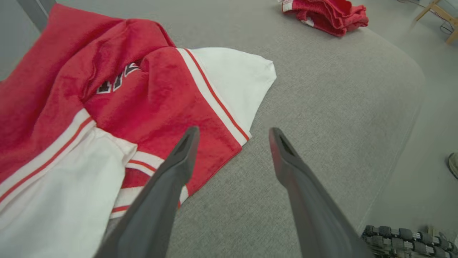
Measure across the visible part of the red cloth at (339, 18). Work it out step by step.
Actual size ≈ 14.3 cm
Edges: (297, 18), (367, 18)
Apparent size = 367 - 297 = 70 px
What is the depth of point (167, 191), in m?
0.068
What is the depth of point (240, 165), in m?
0.174
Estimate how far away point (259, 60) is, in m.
0.230
